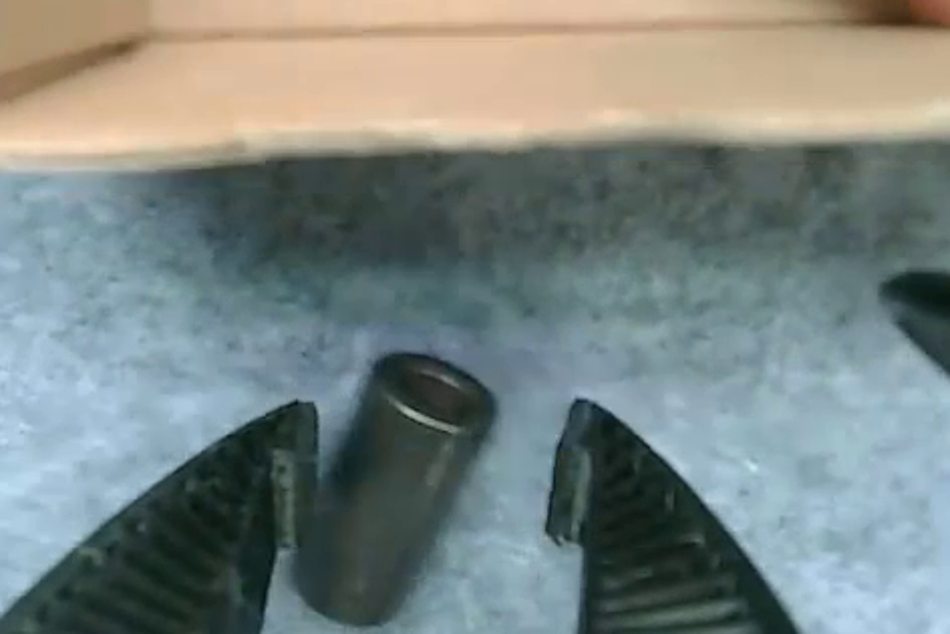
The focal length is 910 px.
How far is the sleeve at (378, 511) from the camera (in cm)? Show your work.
True span ~ 3.7 cm
Opposite edges: (328, 617), (449, 363)
Apparent span = sqrt((449 - 328)**2 + (617 - 363)**2) = 281 px
Depth = focal length * true span / apparent span = 910 * 3.7 / 281 = 12.0 cm
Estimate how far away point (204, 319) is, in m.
0.125
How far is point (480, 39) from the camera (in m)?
0.105
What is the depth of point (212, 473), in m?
0.108
